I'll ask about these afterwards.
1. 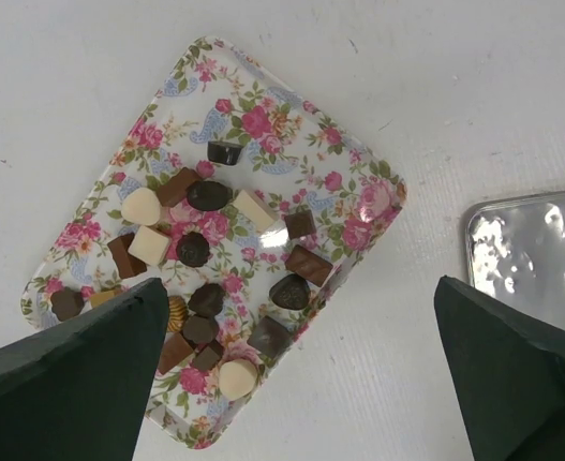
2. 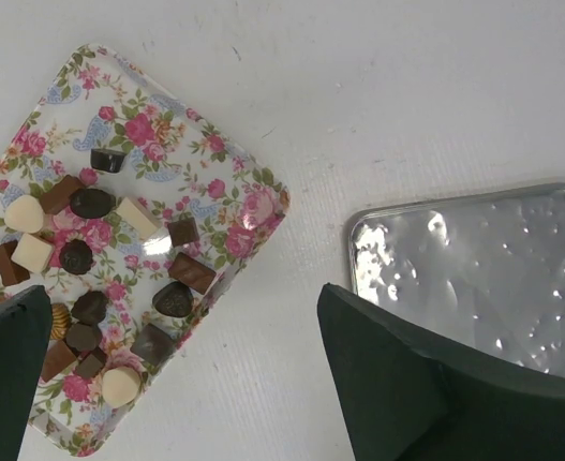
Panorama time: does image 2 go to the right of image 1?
Yes
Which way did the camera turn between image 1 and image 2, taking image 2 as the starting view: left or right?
Left
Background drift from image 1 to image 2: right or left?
Left
